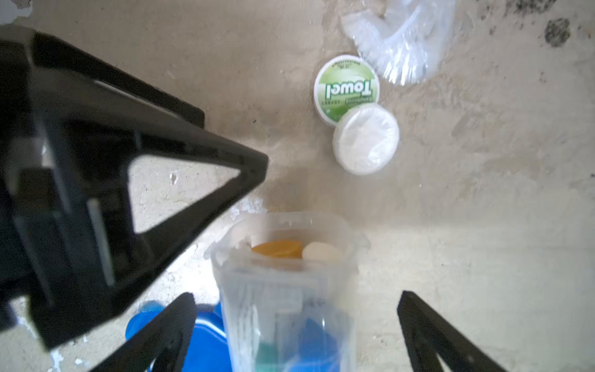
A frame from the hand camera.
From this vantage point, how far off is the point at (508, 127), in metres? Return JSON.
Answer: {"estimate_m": 0.16}
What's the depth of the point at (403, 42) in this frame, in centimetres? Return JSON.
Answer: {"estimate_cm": 15}
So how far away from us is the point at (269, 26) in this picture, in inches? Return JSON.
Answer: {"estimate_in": 6}
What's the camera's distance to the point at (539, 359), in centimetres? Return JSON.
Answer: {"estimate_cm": 17}
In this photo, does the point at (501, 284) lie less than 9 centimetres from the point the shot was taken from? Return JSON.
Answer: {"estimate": false}
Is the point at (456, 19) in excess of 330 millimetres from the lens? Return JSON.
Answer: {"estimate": false}
